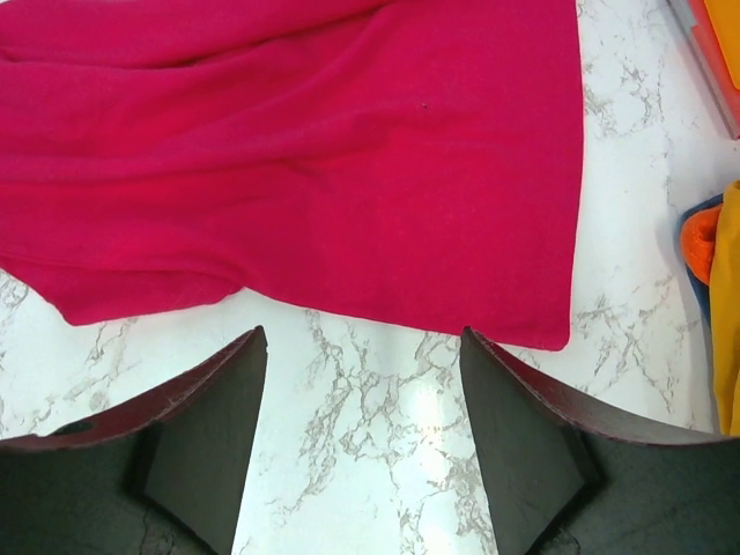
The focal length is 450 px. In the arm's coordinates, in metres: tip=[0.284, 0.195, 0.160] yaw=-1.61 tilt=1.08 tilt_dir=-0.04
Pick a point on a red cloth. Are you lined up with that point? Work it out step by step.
Red cloth: pixel (368, 158)
Spot straight below the gripper: (366, 359)
Gap right in the picture ≈ 0.003 m
Gap up in the picture ≈ 0.136 m
Picture right, in the arm's axes = (cos(yaw), sin(yaw)) = (cos(-1.61), sin(-1.61)) = (-0.039, -0.999)
Picture up, in the arm's axes = (-sin(yaw), cos(yaw)) = (0.999, -0.039)
Move = gap right * picture right + gap up * picture up = 0.003 * (-0.039, -0.999) + 0.136 * (0.999, -0.039) = (0.136, -0.008) m
Target = tip + move = (0.284, 0.195) + (0.136, -0.008) = (0.420, 0.187) m
Distance to move = sqrt(0.136^2 + (-0.008)^2) = 0.136 m
Lined up (within 0.02 m)? 0.136 >= 0.02, so no
